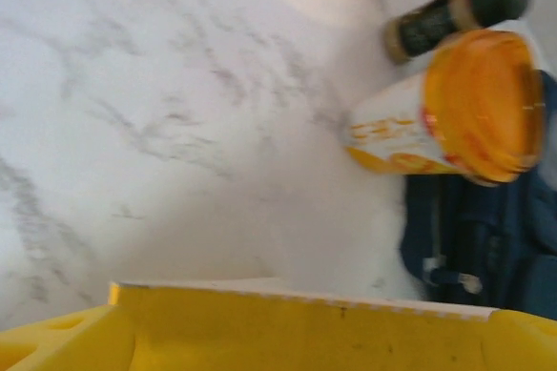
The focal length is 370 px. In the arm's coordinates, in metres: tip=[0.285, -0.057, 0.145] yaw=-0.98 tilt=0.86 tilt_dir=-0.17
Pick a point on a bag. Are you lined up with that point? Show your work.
Bag: at (478, 241)
Going straight down, the gripper lands at: (154, 277)
Error right in the image ≈ 0.241 m
Error up in the image ≈ 0.019 m
Image right, in the arm's axes = (cos(yaw), sin(yaw)) = (cos(-0.98), sin(-0.98)) = (0.557, -0.830)
Image up, in the arm's axes = (-sin(yaw), cos(yaw)) = (0.830, 0.557)
Move = error right × image right + error up × image up = 0.241 × (0.557, -0.830) + 0.019 × (0.830, 0.557) = (0.150, -0.189) m
Goal = tip + move = (0.285, -0.057) + (0.150, -0.189) = (0.435, -0.246) m
Length of the move = √(0.150² + (-0.189)²) = 0.241 m
Lined up (within 0.02 m)? 0.241 ≥ 0.02, so no
